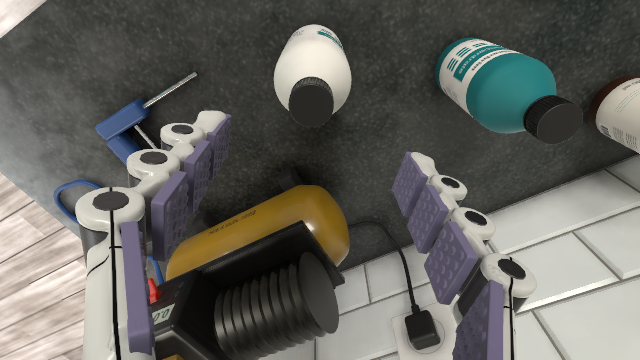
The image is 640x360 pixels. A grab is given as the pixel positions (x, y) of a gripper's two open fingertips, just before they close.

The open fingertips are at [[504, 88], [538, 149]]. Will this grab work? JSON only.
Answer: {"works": true}

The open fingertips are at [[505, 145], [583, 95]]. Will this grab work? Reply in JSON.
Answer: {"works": true}

